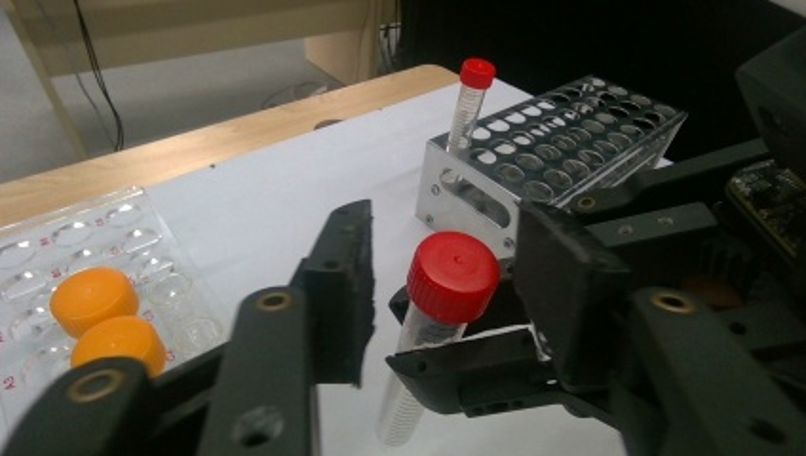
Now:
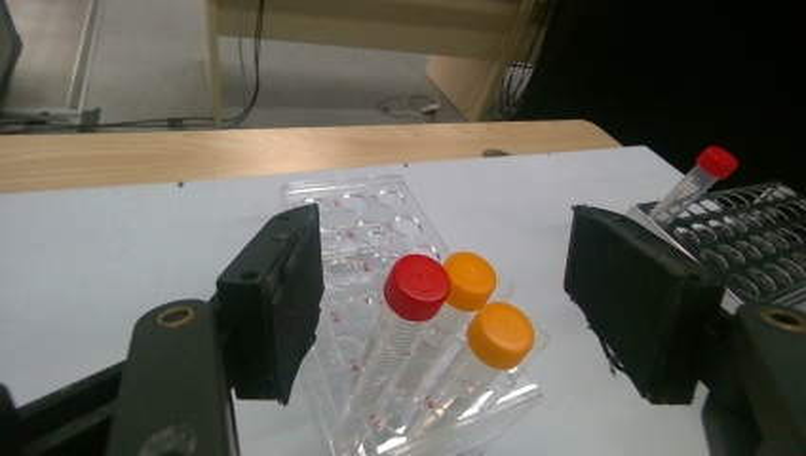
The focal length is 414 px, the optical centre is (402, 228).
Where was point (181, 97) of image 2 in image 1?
[40, 155]
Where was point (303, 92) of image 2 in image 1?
[179, 112]
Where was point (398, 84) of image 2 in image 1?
[280, 77]
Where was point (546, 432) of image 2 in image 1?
[370, 405]
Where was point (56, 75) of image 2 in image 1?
out of view
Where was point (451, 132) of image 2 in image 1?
[279, 115]
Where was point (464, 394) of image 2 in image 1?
hidden
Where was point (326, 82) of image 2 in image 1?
[202, 96]
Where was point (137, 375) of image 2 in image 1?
on the gripper
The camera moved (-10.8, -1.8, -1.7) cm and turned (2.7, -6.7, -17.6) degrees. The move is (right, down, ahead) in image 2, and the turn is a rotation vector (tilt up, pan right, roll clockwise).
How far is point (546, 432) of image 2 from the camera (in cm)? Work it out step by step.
Same point in image 1: (370, 405)
Lens distortion: small
Corrected for the turn = (370, 405) rotated by (-2.7, 6.7, 17.6) degrees = (362, 415)
Parallax in x = 362 − 546 = -184 px
Pixels from centre = 362 − 402 = -40 px
Depth = (focal length × move right − pixels from centre × move ahead) / parallax = (414 × (-10.8) − (-40) × (-1.7)) / (-184) = (-4471.2 − 68) / (-184) = -4539.2 / (-184) = 24.7 cm
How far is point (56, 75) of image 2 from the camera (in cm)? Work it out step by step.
Same point in image 1: out of view, so can't triangulate
Estimated depth ≈ 152.1 cm
